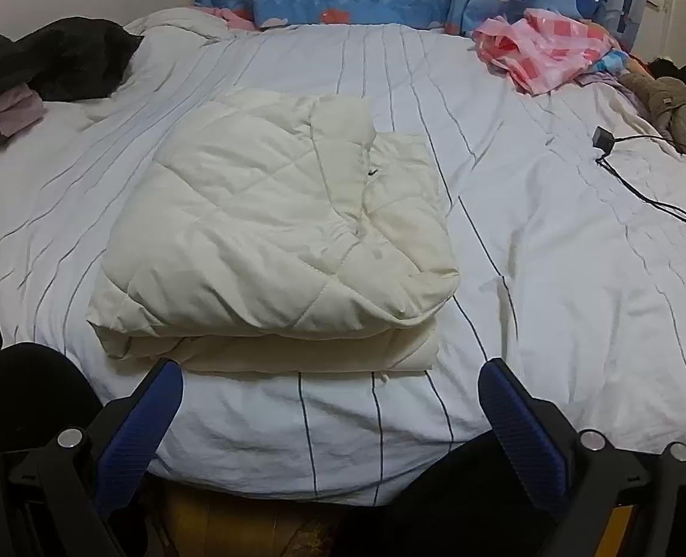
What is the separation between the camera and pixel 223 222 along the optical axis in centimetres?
22.9

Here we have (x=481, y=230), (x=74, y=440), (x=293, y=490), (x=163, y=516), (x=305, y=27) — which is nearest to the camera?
(x=74, y=440)

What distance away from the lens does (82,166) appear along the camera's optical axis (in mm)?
500

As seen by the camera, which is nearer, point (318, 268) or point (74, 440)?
point (74, 440)

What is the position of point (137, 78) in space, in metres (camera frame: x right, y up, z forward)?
(-0.545, 0.525, 0.752)

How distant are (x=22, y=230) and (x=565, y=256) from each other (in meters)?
0.690

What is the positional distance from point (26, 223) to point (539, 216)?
0.684m

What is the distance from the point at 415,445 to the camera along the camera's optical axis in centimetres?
26.5

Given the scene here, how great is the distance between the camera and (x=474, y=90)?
0.682 m

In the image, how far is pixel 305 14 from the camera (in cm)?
96.3

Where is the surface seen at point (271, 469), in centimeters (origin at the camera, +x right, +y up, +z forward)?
(-5.8, -15.9, 27.1)

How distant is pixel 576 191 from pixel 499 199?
140mm

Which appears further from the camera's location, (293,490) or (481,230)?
(481,230)

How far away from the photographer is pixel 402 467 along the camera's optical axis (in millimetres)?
272

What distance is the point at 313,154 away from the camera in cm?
28.2

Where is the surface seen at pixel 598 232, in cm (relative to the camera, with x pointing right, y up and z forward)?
(31.6, 5.1, 36.8)

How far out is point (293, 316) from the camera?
20.7 cm

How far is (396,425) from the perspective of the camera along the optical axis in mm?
258

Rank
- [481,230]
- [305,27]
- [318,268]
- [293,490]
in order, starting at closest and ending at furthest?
[318,268] → [293,490] → [481,230] → [305,27]

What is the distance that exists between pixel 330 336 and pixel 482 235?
0.239 metres

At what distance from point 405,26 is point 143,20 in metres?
0.838

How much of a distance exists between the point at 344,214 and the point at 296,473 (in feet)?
0.701

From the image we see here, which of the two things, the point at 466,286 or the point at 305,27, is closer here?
the point at 466,286
